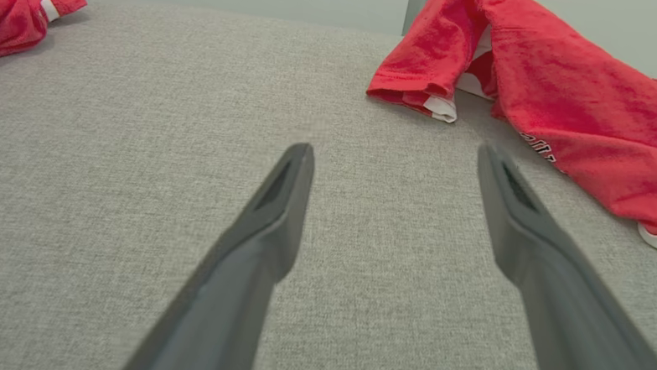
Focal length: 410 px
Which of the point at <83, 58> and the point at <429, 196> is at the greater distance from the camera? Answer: That would be the point at <83, 58>.
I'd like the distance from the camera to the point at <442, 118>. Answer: That's 0.287 m.
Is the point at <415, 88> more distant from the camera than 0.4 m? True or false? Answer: False
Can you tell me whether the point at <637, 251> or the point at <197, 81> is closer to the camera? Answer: The point at <637, 251>.
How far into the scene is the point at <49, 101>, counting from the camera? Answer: The point at <49, 101> sits about 0.272 m away.
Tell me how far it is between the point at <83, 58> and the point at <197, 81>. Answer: Around 0.092 m, point to point.
